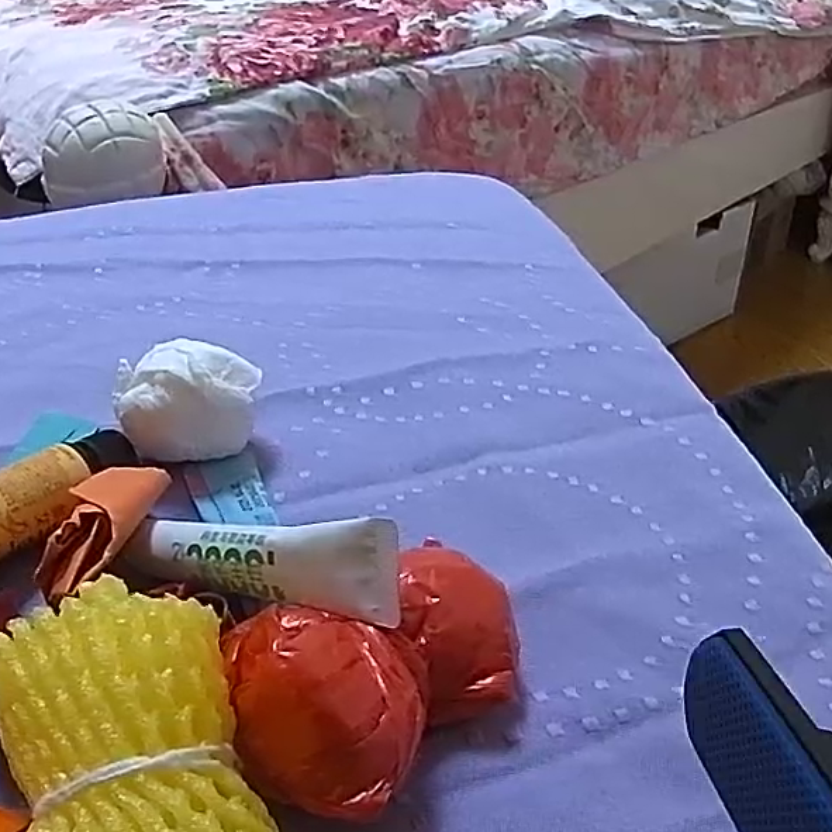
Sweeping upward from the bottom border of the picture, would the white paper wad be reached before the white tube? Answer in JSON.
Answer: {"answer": "no"}
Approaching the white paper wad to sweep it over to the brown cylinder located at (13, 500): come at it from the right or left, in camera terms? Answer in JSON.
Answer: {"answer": "right"}
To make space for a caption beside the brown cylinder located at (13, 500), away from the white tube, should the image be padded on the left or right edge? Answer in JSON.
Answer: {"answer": "left"}
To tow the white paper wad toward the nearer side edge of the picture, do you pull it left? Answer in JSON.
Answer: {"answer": "yes"}
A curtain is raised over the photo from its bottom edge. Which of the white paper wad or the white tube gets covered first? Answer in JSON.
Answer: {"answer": "the white tube"}
